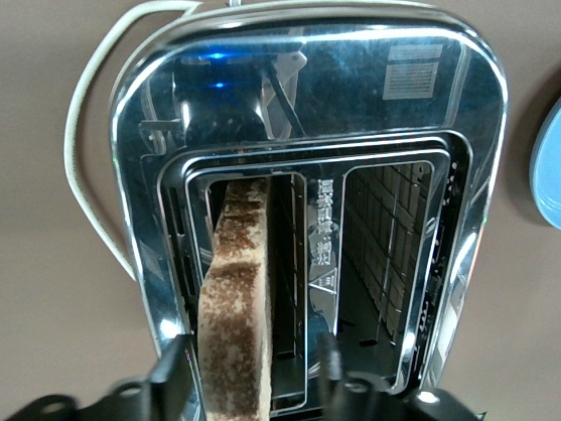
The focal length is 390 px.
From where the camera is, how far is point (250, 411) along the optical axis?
135mm

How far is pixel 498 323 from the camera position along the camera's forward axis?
0.49m

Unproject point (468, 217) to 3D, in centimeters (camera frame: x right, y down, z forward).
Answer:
(8.2, 0.3, 16.9)

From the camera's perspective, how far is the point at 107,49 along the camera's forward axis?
27.4cm

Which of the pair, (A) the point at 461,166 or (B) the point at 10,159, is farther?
(B) the point at 10,159

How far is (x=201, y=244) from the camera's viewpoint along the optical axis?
0.504 feet

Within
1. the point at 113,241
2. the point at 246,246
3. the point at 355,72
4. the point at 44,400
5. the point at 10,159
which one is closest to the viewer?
the point at 44,400

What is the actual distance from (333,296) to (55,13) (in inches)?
10.19

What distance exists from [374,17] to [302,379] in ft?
0.57

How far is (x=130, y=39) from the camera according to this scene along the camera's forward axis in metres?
0.27

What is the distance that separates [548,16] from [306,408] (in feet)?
1.15

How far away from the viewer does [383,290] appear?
215 mm

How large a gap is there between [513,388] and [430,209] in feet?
1.83

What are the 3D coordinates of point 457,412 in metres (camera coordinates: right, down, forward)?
(0.046, 0.052, 0.101)

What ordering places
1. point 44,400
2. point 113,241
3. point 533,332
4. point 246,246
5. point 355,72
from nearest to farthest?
point 44,400
point 355,72
point 246,246
point 113,241
point 533,332

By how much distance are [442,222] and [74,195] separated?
28.7cm

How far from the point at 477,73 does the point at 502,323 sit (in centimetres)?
45.9

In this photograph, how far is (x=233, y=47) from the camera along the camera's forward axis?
0.12 meters

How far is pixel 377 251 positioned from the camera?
0.21 meters

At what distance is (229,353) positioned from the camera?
0.13 metres

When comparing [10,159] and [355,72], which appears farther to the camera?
[10,159]

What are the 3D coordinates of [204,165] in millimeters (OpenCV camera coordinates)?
(-27, -16, 138)

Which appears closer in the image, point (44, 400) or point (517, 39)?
point (44, 400)
